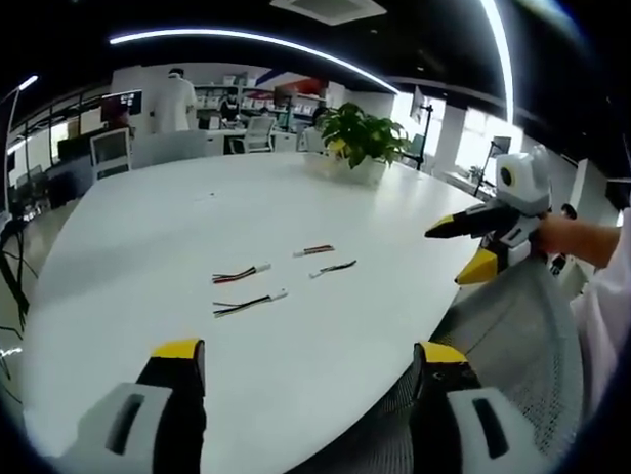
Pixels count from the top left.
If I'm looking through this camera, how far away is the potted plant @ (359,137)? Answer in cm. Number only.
74.0
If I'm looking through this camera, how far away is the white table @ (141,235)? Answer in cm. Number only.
33.9
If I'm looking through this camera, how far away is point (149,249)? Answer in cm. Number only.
30.7
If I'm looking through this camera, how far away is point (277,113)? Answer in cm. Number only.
512.6
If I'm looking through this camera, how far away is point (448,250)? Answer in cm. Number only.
47.9
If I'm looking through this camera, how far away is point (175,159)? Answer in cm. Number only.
93.6
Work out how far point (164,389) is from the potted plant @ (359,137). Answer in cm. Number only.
84.1
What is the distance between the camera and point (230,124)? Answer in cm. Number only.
375.9
